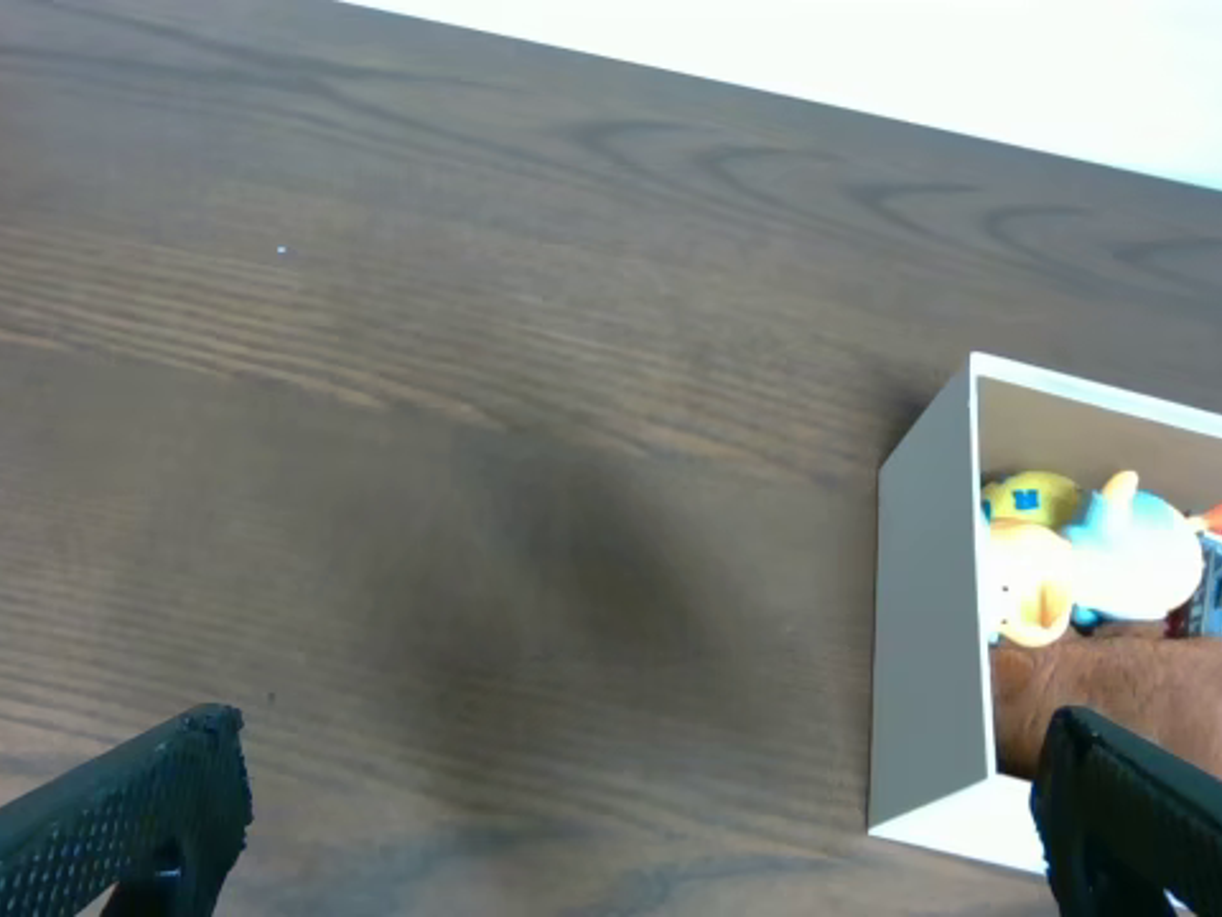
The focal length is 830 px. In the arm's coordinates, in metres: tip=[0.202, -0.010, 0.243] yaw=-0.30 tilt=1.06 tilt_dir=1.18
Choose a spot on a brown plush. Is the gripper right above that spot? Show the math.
Brown plush: at (1174, 689)
Going straight down, the gripper lands: below the picture
Error right in the picture ~ 0.232 m
Error up in the picture ~ 0.076 m
Picture right, in the arm's axes = (cos(yaw), sin(yaw)) = (cos(-0.30), sin(-0.30)) = (0.955, -0.296)
Picture up, in the arm's axes = (-sin(yaw), cos(yaw)) = (0.296, 0.955)
Move = error right * picture right + error up * picture up = 0.232 * (0.955, -0.296) + 0.076 * (0.296, 0.955) = (0.244, 0.004) m
Goal = tip + move = (0.202, -0.010) + (0.244, 0.004) = (0.446, -0.006) m
Length of the move = sqrt(0.244**2 + 0.004**2) = 0.244 m
Lined up (within 0.02 m)? 0.244 >= 0.02, so no
